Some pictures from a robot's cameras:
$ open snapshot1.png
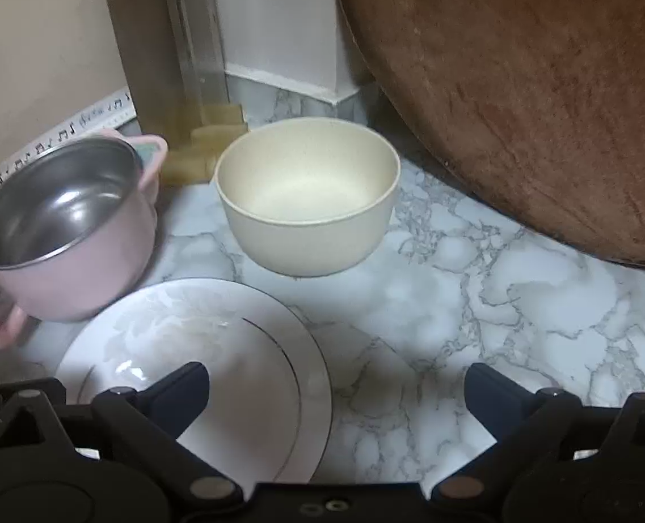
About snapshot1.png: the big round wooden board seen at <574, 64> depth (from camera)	0.192 meters
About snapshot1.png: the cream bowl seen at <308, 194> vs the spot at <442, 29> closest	the spot at <442, 29>
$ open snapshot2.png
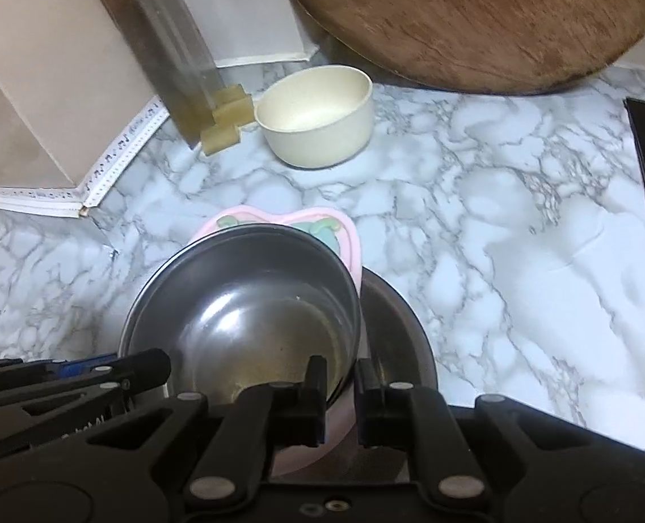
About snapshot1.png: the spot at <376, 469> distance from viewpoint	0.185 meters
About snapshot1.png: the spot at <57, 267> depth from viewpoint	0.190 meters
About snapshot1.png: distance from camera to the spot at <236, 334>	0.235 meters
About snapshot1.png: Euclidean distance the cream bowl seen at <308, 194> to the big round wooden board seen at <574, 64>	0.207 meters
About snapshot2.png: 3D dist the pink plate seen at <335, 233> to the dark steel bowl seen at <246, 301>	0.058 meters
